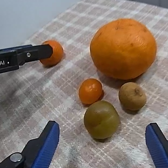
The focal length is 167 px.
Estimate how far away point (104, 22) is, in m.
0.28
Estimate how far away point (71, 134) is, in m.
0.16
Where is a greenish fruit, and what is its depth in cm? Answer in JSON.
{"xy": [102, 119], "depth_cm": 13.7}
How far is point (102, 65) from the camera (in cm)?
17.1
